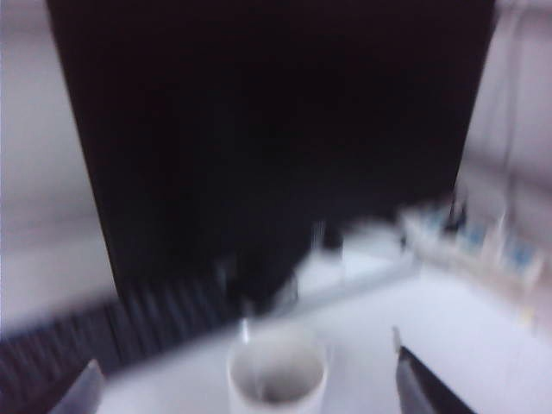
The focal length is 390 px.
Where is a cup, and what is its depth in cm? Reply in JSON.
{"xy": [277, 371], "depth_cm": 38.3}
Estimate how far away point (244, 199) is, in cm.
47.9
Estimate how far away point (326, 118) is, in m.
0.476
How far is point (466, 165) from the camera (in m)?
0.851
